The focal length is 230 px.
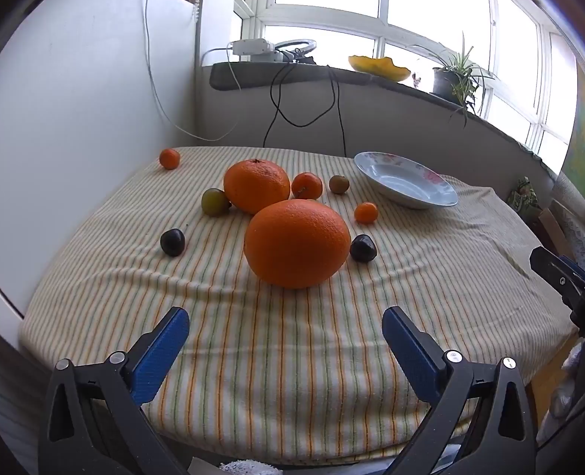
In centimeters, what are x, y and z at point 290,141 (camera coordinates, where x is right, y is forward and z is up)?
(-0.3, 58.3, 26.1)

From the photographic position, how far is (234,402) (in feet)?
0.343

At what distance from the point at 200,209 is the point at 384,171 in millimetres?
297

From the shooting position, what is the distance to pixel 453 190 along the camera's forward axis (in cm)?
30.2

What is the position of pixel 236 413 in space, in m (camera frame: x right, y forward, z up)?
(-0.031, 0.100, -0.100)

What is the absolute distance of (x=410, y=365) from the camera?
72 millimetres

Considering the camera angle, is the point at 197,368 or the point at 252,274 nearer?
the point at 197,368

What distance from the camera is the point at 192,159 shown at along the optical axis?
368 mm

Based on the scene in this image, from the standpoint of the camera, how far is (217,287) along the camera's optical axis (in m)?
0.163

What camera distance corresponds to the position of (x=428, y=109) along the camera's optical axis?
1.608 feet

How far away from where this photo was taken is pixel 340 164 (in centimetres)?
39.0

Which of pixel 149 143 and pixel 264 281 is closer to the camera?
pixel 264 281

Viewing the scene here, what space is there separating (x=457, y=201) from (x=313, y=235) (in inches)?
10.44

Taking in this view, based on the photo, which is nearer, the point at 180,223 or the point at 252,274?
the point at 252,274

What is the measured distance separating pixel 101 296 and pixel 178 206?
145 millimetres

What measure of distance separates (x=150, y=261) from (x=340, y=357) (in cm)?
17.4

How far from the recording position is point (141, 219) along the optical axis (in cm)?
22.3
